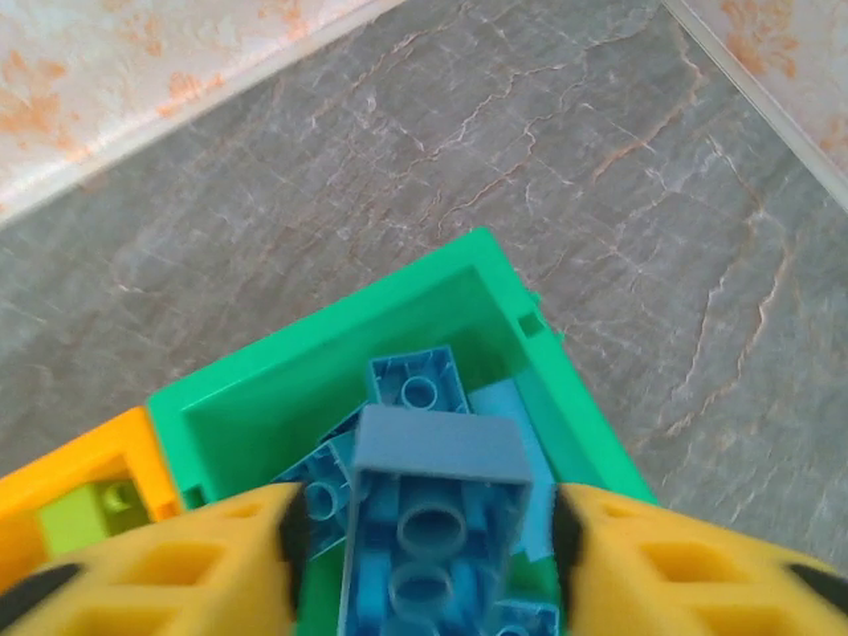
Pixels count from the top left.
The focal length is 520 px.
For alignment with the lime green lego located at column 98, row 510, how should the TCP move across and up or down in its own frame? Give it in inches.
Left 4.2 in, then down 2.2 in
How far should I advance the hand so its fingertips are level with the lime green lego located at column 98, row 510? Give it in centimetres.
5.2 cm
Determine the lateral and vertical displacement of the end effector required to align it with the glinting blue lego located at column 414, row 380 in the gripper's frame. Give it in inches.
Left 0.2 in, then down 1.2 in
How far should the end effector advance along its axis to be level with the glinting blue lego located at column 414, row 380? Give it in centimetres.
8.6 cm
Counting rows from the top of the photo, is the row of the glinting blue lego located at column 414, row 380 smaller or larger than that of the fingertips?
Smaller
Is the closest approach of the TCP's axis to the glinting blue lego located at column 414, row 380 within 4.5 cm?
Yep
